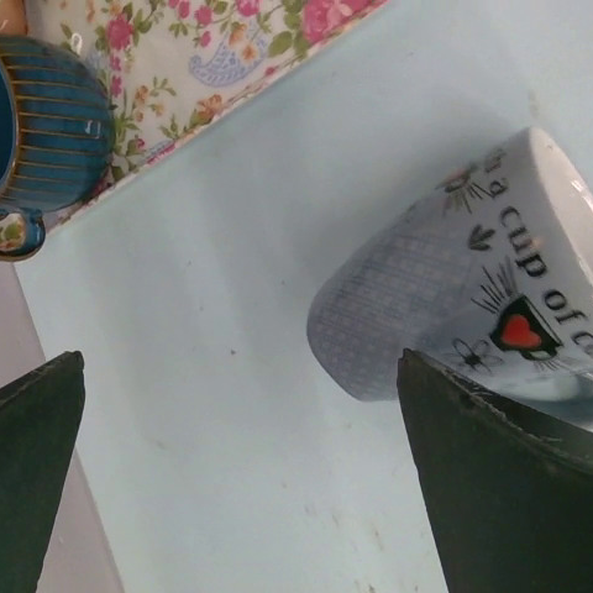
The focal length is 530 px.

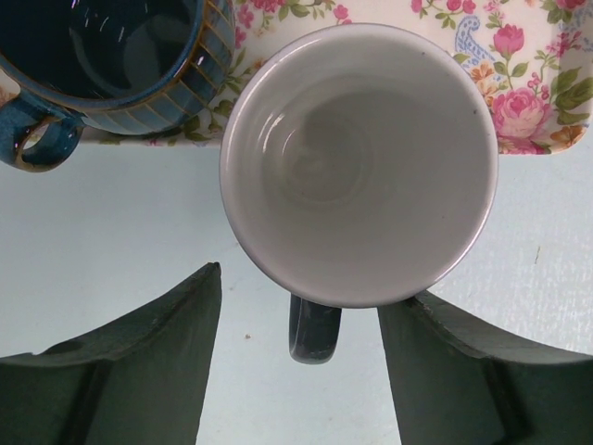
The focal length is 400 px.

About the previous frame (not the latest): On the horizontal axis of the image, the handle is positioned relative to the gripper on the left.
